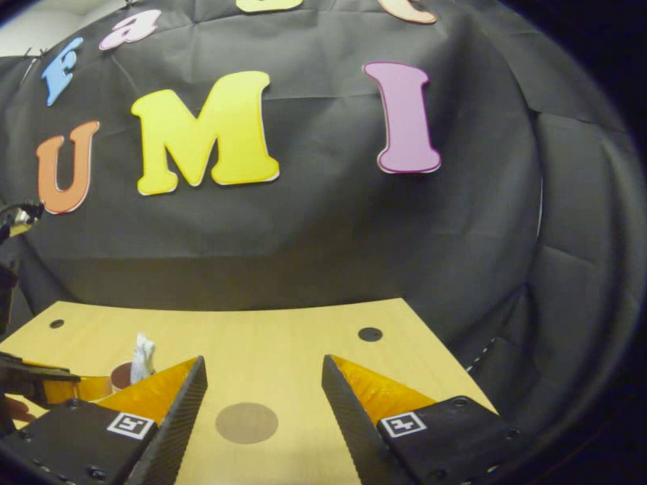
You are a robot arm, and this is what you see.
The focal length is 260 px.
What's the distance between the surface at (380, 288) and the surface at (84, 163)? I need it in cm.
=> 86 centimeters
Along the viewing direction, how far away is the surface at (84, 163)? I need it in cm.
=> 43 centimeters
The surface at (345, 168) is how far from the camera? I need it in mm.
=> 522 millimeters
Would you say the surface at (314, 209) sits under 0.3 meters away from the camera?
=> no
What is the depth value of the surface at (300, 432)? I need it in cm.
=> 26 centimeters
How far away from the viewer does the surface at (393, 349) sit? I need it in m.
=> 0.45 meters
